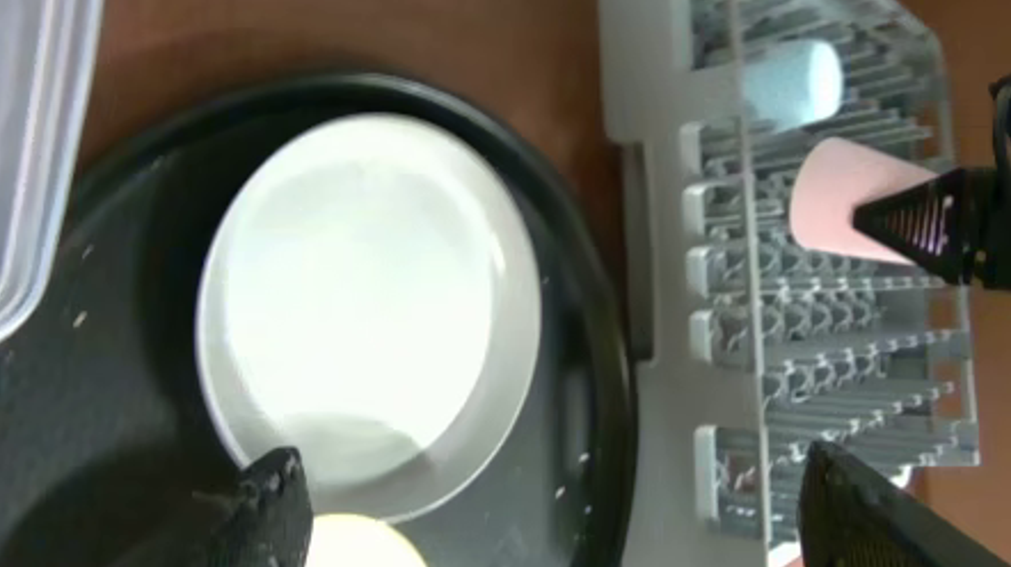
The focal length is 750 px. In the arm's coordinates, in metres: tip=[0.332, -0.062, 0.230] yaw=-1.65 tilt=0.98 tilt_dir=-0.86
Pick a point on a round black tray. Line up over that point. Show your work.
Round black tray: at (67, 440)
Going straight down, the gripper lands at: (55, 392)
Error right in the image ≈ 0.005 m
Error up in the image ≈ -0.017 m
Image right, in the arm's axes = (cos(yaw), sin(yaw)) = (cos(-1.65), sin(-1.65)) = (-0.079, -0.997)
Image up, in the arm's axes = (-sin(yaw), cos(yaw)) = (0.997, -0.079)
Move = error right * image right + error up * image up = 0.005 * (-0.079, -0.997) + (-0.017) * (0.997, -0.079) = (-0.017, -0.004) m
Target = tip + move = (0.332, -0.062) + (-0.017, -0.004) = (0.315, -0.066) m
Distance to move = sqrt((-0.017)^2 + (-0.004)^2) = 0.017 m
Already lined up (within 0.02 m)? 0.017 < 0.02, so yes
